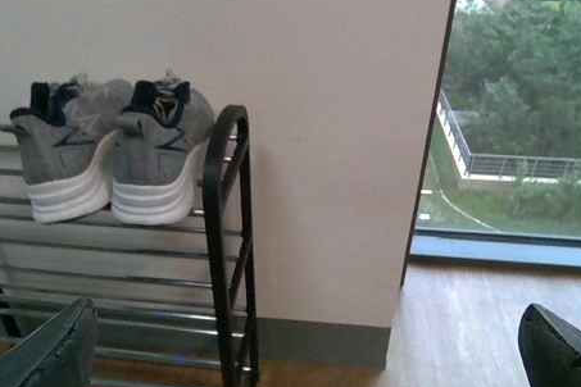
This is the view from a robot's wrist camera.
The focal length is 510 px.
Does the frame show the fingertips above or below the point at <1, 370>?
Above
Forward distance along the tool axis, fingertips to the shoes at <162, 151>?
38.5 centimetres
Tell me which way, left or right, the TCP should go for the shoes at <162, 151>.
Left
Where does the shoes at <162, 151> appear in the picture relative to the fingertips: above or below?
Above
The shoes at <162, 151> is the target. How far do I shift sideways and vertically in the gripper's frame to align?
11.3 centimetres left, 14.0 centimetres down
